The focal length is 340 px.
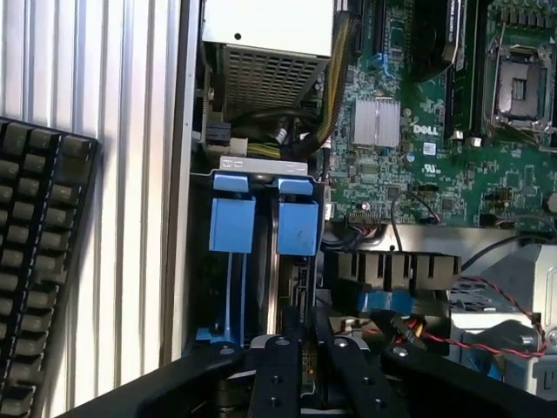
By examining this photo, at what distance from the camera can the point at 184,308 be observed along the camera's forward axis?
0.526ft

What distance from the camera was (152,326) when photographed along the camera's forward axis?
32.4 cm

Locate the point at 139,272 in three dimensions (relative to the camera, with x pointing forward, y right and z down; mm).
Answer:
(320, -130, 55)

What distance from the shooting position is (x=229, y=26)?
0.522ft

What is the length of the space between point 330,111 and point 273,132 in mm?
83

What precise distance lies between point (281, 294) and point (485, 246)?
27.9cm

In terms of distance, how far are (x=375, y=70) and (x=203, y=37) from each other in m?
0.22

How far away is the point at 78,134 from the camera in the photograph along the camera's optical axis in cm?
30.8

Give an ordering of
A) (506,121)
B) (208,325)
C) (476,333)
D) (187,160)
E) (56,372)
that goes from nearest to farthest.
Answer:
(187,160), (208,325), (476,333), (56,372), (506,121)

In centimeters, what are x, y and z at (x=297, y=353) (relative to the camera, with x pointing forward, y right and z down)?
(10.2, 0.6, 4.2)

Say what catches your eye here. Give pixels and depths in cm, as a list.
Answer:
- keyboard (44,260): 27.2 cm
- disk (298,227): 17.6 cm

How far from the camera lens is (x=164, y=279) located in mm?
326

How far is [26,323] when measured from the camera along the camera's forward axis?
27.0cm

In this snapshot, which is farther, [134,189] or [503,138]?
[503,138]

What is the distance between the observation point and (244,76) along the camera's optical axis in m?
0.20

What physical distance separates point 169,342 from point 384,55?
0.966 feet

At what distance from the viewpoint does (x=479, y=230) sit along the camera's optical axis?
356 millimetres
